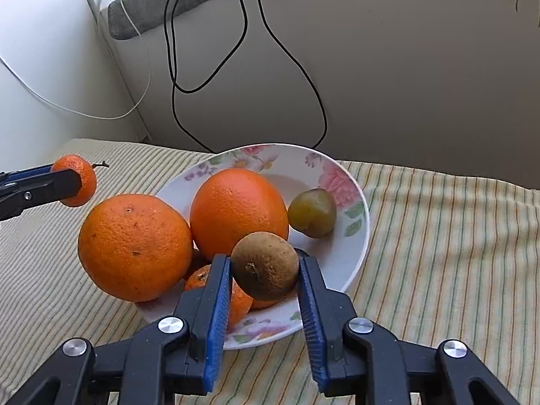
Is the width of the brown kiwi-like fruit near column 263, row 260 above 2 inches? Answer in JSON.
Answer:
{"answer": false}
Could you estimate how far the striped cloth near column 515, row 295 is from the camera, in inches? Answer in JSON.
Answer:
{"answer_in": 5.7}
